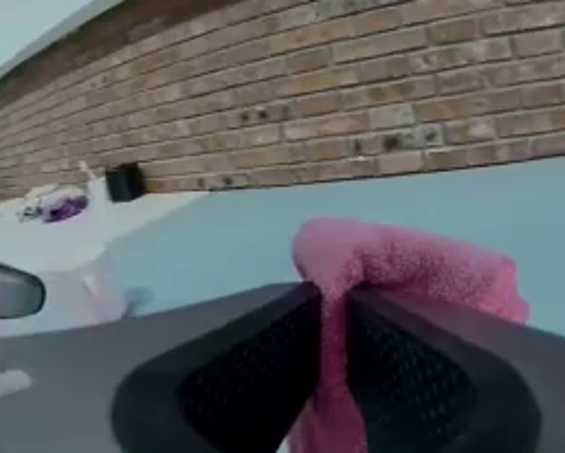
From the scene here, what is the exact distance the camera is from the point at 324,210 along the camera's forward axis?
67.9 centimetres

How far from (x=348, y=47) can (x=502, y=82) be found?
367 mm

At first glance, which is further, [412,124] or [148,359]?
[412,124]

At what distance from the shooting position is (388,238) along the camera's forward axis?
10.9cm

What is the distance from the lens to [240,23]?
0.786 metres

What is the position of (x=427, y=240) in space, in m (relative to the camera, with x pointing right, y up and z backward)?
(0.048, -0.006, -0.107)

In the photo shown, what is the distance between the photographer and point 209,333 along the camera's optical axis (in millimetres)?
82

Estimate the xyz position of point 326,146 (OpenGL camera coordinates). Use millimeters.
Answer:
(109, 199, -816)

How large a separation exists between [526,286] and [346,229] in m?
0.298

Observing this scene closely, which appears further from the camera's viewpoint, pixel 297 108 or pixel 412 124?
pixel 297 108

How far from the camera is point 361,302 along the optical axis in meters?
0.103

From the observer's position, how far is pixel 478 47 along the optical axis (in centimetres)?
55.8

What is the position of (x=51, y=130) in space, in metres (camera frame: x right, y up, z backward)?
(-1.114, 0.385, -1.422)

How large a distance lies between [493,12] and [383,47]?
26.2cm

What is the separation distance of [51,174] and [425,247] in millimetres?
1891

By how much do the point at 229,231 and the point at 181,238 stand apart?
0.105 meters

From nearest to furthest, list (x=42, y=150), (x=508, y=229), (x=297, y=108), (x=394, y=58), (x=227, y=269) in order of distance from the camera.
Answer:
1. (x=508, y=229)
2. (x=227, y=269)
3. (x=394, y=58)
4. (x=297, y=108)
5. (x=42, y=150)

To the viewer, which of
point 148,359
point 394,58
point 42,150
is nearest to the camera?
point 148,359

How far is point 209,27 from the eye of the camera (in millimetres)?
833

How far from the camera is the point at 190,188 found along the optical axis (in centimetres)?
109.1

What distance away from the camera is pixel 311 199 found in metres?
0.766

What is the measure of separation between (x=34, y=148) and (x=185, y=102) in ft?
3.874
